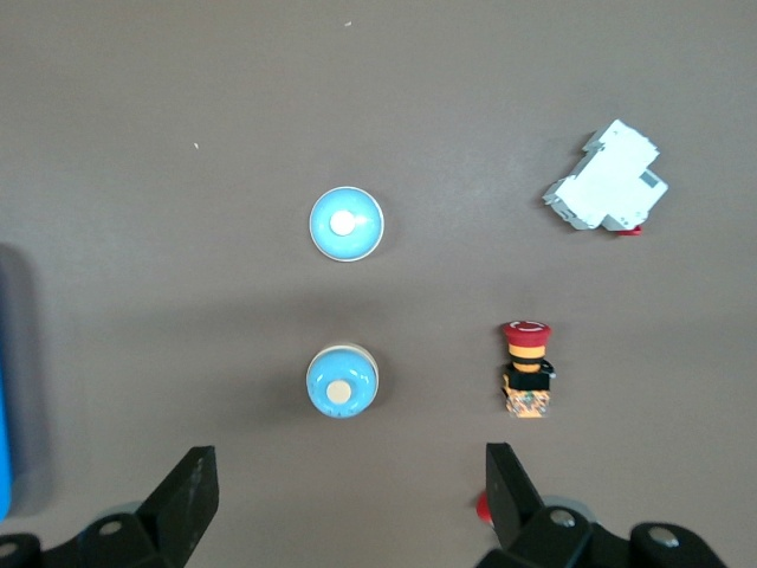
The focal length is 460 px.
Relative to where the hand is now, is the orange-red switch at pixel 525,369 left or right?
Easy: right.

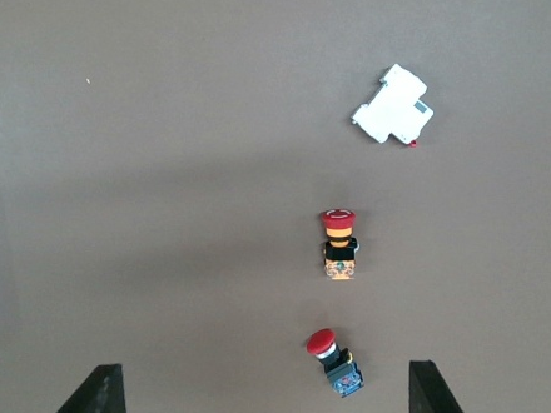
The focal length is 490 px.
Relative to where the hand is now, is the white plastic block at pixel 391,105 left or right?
Easy: right.

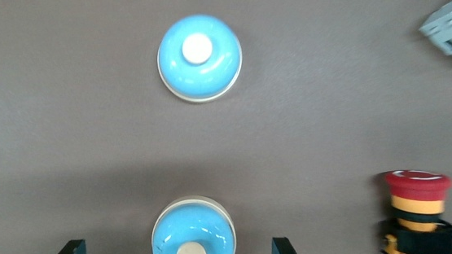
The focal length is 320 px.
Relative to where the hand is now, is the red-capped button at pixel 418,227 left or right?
Easy: right.

